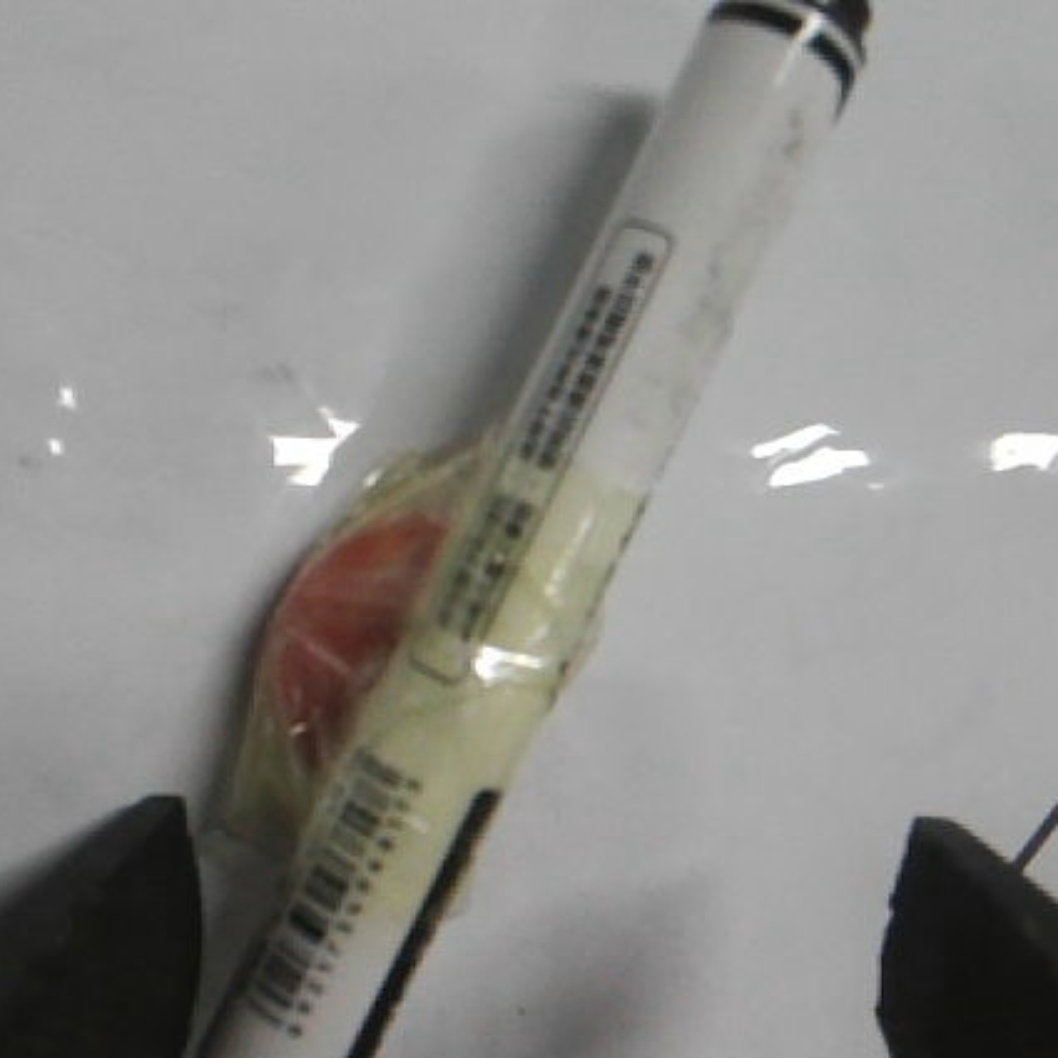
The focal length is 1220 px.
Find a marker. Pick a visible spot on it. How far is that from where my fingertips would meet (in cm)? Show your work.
Where the fingertips would meet: at (542, 896), depth ~ 11.6 cm
Marker: at (571, 471), depth ~ 10.1 cm
Forward = object depth - fingertip depth = 10.1 - 11.6 = -1.5 cm
Right of the fingertips ~ 0.2 cm
Down from the fingertips ~ -3.9 cm
Straight-line distance = sqrt(forward**2 + right**2 + down**2) = sqrt((-1.5)**2 + 0.2**2 + (-3.9)**2) = 4.2 cm
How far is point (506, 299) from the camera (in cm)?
12.0
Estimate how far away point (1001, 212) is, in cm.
14.1
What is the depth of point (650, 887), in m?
0.143
